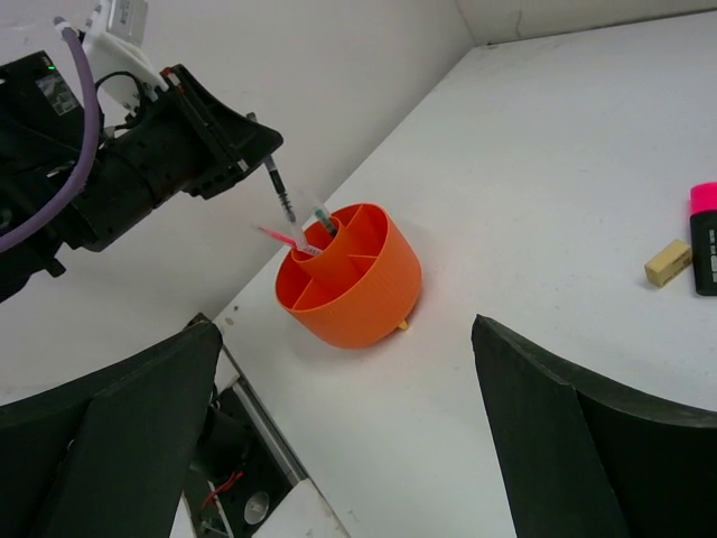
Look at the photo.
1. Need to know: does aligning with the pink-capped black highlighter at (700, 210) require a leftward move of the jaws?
no
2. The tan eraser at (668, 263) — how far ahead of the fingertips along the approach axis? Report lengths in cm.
The tan eraser at (668, 263): 13.7 centimeters.
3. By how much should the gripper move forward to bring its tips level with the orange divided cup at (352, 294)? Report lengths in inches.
6.6 inches or so.
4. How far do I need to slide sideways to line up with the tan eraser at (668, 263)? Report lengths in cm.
Close to 24.1 centimeters to the right.
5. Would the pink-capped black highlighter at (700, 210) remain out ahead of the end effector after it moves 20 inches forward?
no
